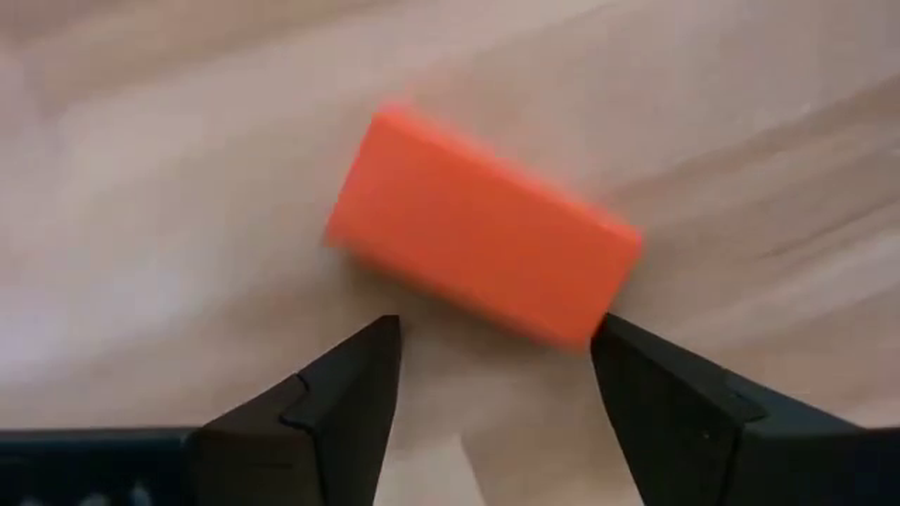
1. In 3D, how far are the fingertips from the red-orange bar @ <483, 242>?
Around 2.9 centimetres
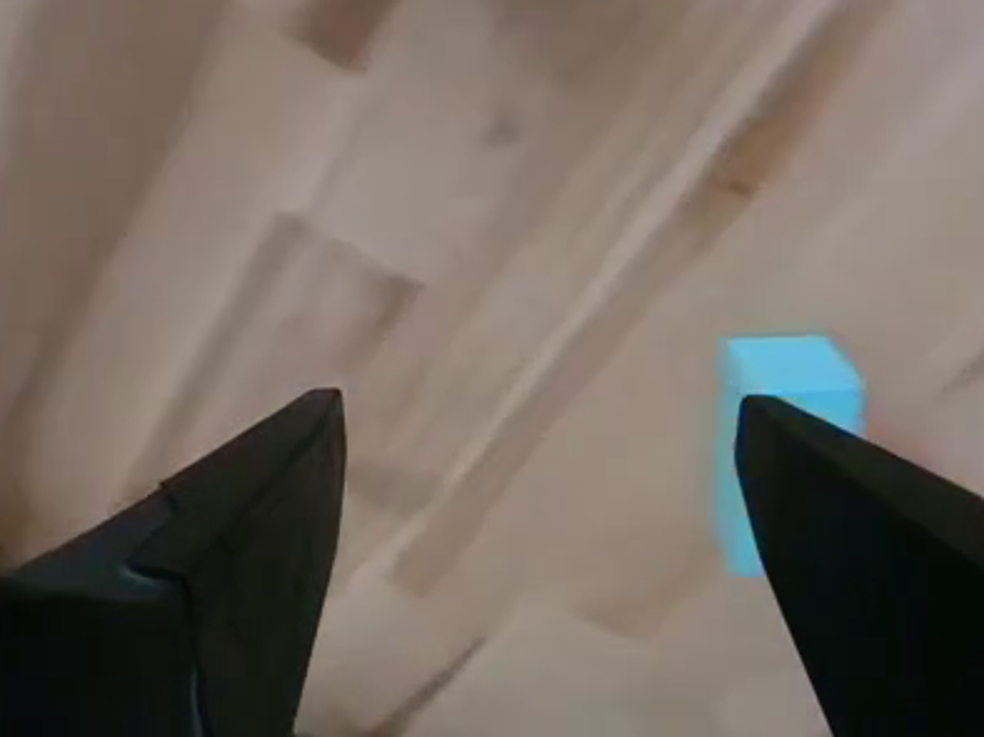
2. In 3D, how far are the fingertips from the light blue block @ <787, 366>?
Around 13.3 centimetres
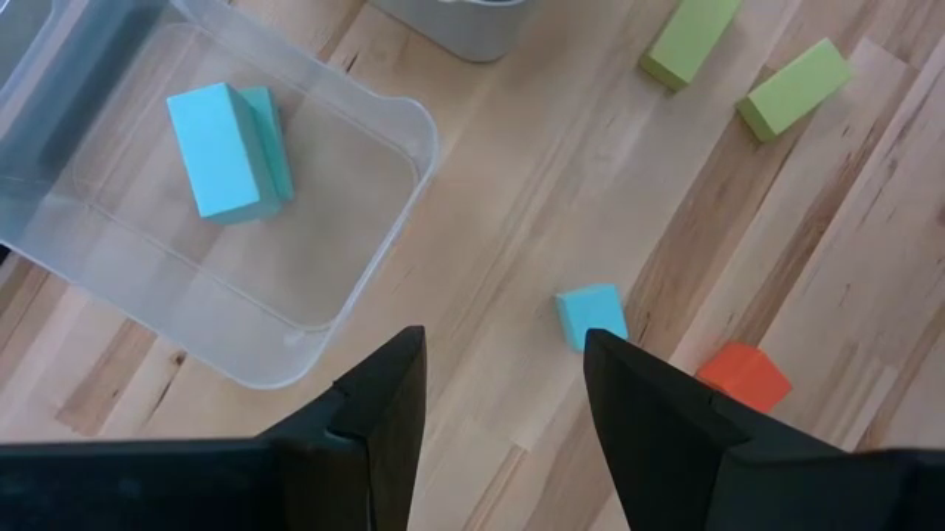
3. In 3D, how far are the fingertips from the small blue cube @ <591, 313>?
Around 15.4 centimetres
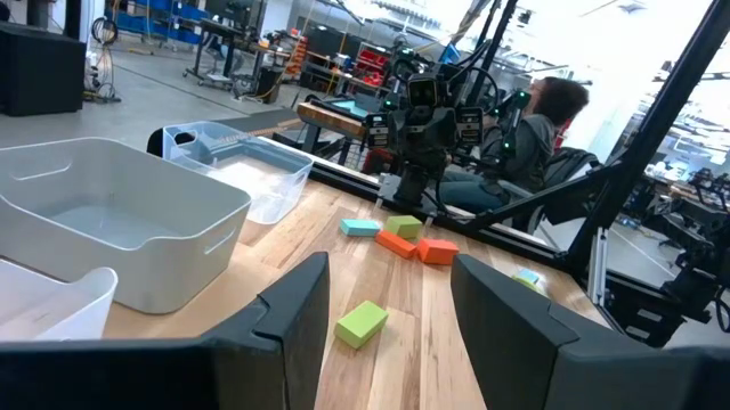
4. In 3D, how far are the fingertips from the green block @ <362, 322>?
Around 26.5 centimetres
